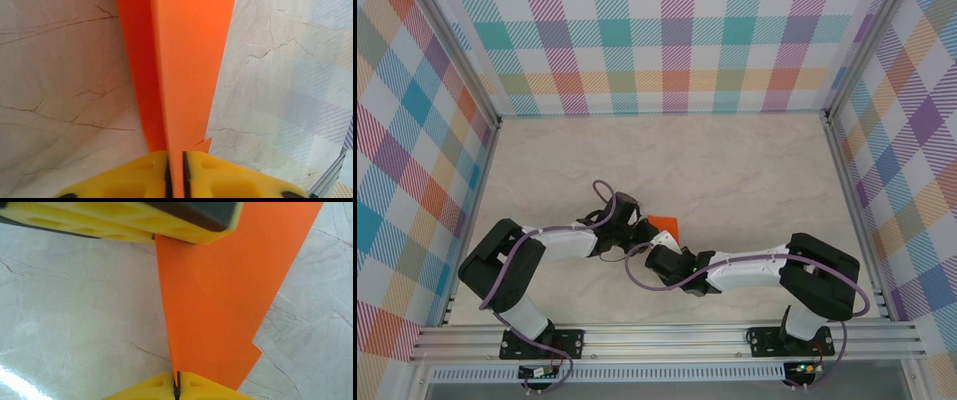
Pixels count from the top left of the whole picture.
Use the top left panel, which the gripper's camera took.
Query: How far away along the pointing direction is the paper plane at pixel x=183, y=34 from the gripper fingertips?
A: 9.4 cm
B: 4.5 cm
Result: B: 4.5 cm
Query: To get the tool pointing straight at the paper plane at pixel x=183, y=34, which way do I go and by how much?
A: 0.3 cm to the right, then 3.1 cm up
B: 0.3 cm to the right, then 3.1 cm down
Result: A: 0.3 cm to the right, then 3.1 cm up
